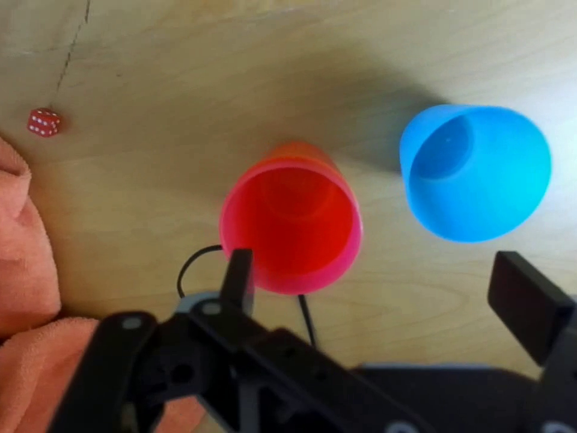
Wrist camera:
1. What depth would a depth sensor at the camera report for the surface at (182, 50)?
~0.304 m
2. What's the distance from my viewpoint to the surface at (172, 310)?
~0.384 m
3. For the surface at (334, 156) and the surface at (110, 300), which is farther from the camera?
the surface at (110, 300)
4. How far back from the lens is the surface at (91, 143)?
~0.332 m
